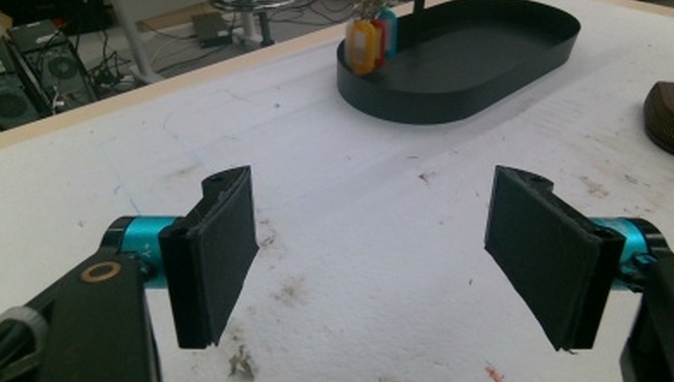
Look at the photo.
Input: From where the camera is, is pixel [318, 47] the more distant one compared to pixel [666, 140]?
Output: Yes.
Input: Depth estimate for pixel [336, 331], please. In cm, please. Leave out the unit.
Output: 18.7
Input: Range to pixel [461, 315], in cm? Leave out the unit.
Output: 19.0
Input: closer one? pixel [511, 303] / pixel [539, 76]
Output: pixel [511, 303]
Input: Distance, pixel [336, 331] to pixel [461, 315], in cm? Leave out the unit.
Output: 6.5
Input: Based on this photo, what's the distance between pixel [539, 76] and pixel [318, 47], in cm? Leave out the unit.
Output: 24.0
